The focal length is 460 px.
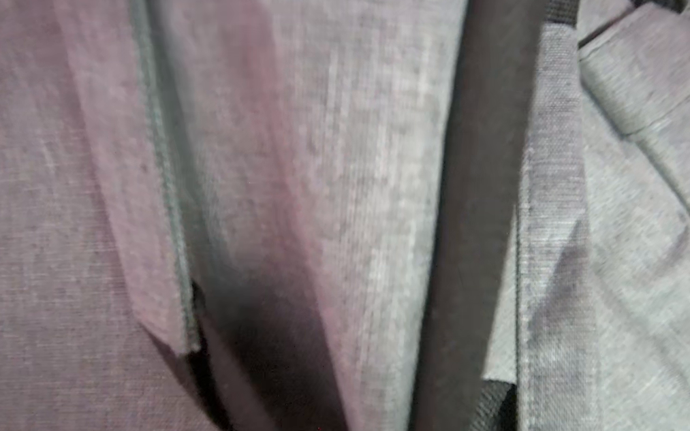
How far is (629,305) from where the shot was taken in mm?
147

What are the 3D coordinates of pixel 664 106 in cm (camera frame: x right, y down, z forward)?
(11.4, -3.6, 14.9)

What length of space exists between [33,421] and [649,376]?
181 mm

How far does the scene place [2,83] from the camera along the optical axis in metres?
0.120

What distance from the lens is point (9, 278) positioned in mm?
120

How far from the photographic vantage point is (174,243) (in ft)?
0.318

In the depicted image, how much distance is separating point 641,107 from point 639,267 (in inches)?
2.07

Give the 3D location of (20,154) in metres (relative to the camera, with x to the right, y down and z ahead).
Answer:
(-0.076, -0.014, 0.120)

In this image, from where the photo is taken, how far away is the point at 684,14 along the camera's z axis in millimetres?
160

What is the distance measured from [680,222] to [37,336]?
0.642ft

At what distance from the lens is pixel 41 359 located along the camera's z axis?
12.0 cm

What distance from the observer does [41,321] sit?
120mm

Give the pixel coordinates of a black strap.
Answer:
(482, 159)

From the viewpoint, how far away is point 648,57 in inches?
5.96
